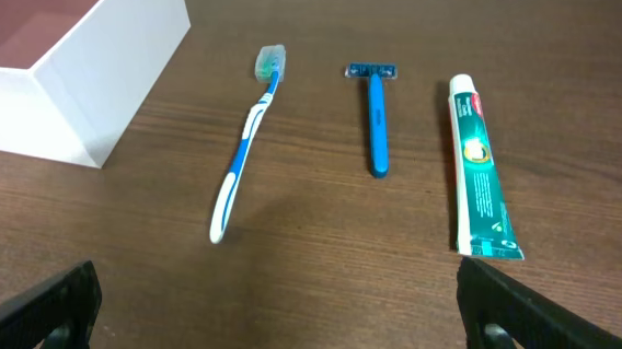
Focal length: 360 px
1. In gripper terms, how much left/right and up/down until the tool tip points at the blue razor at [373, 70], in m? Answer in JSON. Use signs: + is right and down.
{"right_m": 0.089, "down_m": -0.007}
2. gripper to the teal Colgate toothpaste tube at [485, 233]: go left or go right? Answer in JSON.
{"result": "right"}
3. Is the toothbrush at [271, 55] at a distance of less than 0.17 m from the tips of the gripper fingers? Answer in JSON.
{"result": false}
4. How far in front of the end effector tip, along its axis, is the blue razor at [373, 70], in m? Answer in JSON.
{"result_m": 0.238}
